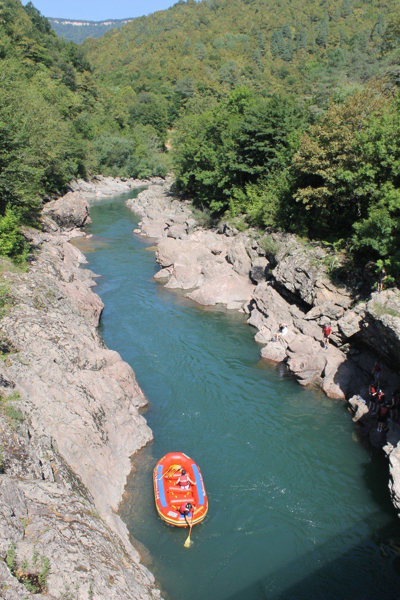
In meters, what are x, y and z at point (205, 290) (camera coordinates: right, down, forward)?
(0.32, -0.56, 25.03)

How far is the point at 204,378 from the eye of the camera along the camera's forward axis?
1698 centimetres

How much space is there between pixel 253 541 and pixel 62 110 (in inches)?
2198

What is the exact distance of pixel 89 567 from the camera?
684cm

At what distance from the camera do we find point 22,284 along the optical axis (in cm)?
1400

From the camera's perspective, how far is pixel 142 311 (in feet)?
74.4

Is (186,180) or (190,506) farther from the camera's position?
(186,180)

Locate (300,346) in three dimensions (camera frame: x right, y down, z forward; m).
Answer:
(4.47, 2.07, 18.06)

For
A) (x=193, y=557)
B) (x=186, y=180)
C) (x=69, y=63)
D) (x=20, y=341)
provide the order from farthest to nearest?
(x=69, y=63), (x=186, y=180), (x=20, y=341), (x=193, y=557)

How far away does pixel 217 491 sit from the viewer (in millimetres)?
11641

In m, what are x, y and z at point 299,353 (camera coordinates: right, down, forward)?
(4.36, 2.36, 17.89)

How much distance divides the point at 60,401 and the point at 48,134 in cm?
3082

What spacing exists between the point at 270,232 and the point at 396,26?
93.2 ft

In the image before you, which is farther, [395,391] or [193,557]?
[395,391]

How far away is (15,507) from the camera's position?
689 cm

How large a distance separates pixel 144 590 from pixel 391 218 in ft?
51.8

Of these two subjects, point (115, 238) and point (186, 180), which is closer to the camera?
point (115, 238)

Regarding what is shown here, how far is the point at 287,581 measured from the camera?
30.9 feet

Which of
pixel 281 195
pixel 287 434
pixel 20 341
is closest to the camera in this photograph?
pixel 20 341

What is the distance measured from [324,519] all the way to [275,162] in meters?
25.6

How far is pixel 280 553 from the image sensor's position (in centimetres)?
1005

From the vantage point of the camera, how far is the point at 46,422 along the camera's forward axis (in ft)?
33.5

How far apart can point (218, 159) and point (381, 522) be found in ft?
102
